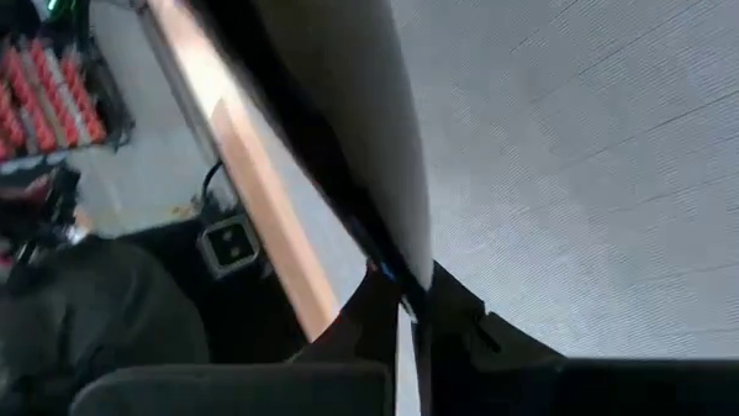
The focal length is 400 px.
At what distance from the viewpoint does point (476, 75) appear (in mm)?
173

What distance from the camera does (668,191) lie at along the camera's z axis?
0.14 meters

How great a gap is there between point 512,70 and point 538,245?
76 millimetres

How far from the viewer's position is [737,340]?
0.14m

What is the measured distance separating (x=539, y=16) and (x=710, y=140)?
2.77 inches

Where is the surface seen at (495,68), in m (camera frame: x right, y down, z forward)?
(0.052, -0.058, 0.166)

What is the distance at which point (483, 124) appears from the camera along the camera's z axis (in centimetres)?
17.8

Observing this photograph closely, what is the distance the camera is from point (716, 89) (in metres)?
0.12

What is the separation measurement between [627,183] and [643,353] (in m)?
0.07

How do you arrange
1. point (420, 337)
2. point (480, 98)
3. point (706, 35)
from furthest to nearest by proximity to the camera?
point (480, 98) → point (706, 35) → point (420, 337)

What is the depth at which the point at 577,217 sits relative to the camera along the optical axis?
0.534 ft

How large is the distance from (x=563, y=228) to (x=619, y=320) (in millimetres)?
44

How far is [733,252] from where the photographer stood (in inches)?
5.18

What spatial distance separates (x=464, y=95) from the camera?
17.9cm

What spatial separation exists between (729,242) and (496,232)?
8.4 centimetres

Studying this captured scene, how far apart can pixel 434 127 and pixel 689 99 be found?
0.321ft

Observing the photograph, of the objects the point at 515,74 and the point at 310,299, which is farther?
the point at 310,299

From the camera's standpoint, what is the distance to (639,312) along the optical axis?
158mm

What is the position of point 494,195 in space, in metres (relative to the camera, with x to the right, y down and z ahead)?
(0.058, -0.006, 0.186)

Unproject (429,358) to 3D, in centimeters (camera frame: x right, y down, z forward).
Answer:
(1.2, 3.0, 7.9)

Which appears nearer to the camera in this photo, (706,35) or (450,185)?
(706,35)

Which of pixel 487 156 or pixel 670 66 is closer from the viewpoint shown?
pixel 670 66

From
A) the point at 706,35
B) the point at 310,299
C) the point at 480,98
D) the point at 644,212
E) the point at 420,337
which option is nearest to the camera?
the point at 420,337
